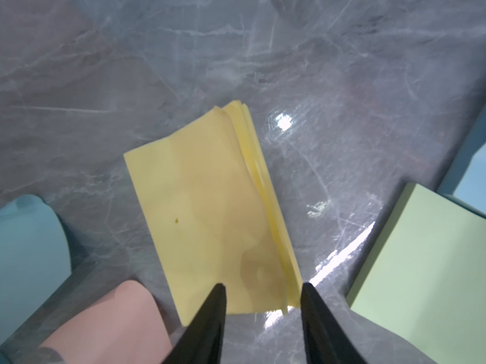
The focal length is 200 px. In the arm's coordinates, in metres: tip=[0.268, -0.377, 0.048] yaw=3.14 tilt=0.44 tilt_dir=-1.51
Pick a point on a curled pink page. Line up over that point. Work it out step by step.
Curled pink page: pixel (118, 331)
Spot straight below the gripper: (265, 274)
Error right in the picture ≈ -0.096 m
Error up in the picture ≈ -0.043 m
Picture right, in the arm's axes = (cos(yaw), sin(yaw)) = (cos(3.14), sin(3.14)) = (-1.000, 0.002)
Picture up, in the arm's axes = (-sin(yaw), cos(yaw)) = (-0.002, -1.000)
Move = error right × picture right + error up × picture up = -0.096 × (-1.000, 0.002) + (-0.043) × (-0.002, -1.000) = (0.096, 0.043) m
New position = tip + move = (0.268, -0.377) + (0.096, 0.043) = (0.364, -0.334) m
Length of the move = √(0.096² + 0.043²) = 0.105 m
Lined up to begin with (within 0.02 m)? 0.105 ≥ 0.02, so no
